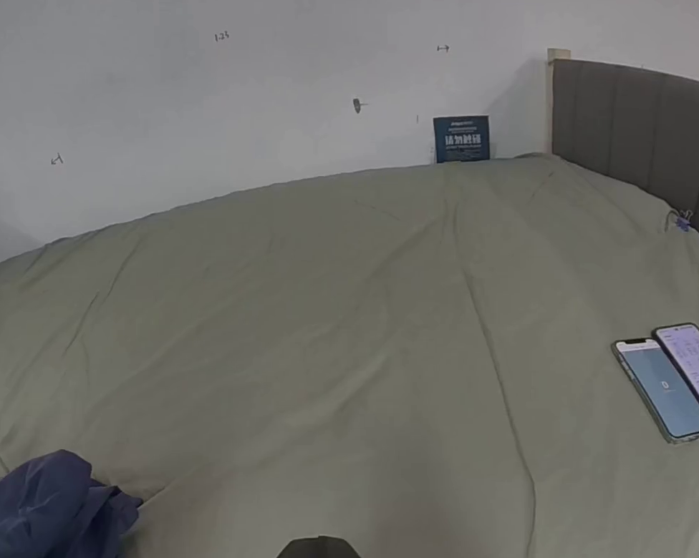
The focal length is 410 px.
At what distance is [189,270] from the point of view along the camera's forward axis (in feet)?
2.286

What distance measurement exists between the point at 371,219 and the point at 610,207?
47.8 cm

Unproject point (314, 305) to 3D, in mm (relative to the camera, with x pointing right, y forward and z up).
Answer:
(-46, 539, -35)

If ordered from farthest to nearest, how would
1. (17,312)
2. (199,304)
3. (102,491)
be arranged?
(17,312) → (199,304) → (102,491)

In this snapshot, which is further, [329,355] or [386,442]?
[329,355]

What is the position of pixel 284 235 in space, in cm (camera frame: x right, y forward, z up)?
(-12.1, 76.7, 8.5)

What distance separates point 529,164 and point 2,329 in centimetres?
132.5

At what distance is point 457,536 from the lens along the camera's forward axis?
10.01 inches

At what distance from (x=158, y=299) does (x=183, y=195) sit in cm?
70.8

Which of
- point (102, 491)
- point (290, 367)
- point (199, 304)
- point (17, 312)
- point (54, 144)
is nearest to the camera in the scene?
point (102, 491)

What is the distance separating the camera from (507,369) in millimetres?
401

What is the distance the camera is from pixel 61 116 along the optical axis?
1.046 m

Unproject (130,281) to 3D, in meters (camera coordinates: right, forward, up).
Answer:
(-0.412, 0.703, 0.010)

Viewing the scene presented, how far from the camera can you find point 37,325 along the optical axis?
24.52 inches

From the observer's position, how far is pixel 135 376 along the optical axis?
1.483 feet

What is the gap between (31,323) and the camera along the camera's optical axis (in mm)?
633

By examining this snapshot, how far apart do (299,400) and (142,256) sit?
0.600 meters

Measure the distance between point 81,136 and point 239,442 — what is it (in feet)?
4.027

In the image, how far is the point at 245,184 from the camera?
123.4cm

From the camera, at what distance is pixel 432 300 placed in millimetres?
518

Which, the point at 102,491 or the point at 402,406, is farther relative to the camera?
the point at 402,406

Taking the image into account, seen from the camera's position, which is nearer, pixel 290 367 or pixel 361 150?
pixel 290 367

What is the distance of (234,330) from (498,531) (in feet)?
1.277
